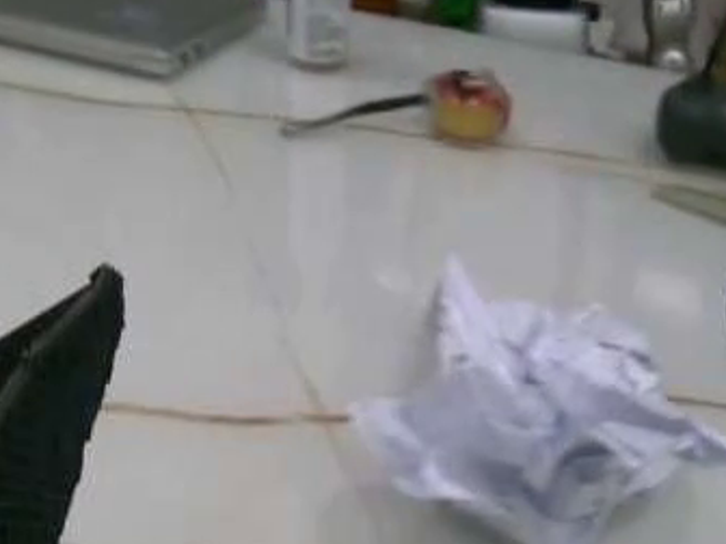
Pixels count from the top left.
1. What's the straight distance from the point at x=703, y=165 over to the point at x=407, y=452, in inches? Leave out the unit.
15.4
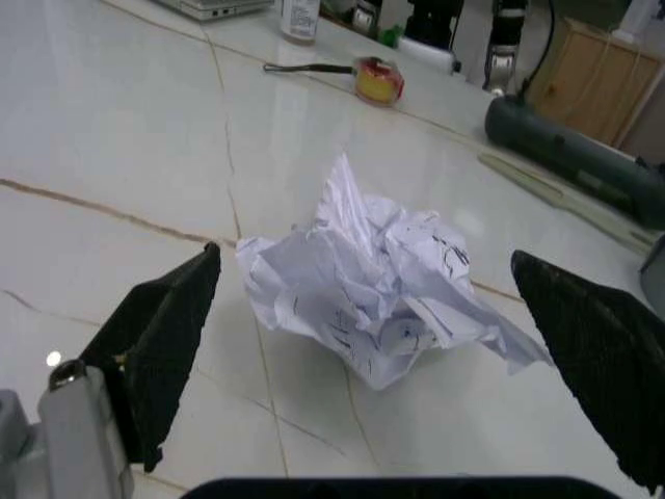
2. What's the straight distance from the small red-and-yellow tape measure seen at x=376, y=80 over to the crumpled white paper wad seen at x=374, y=281, in inches? Leave out the unit.
12.3
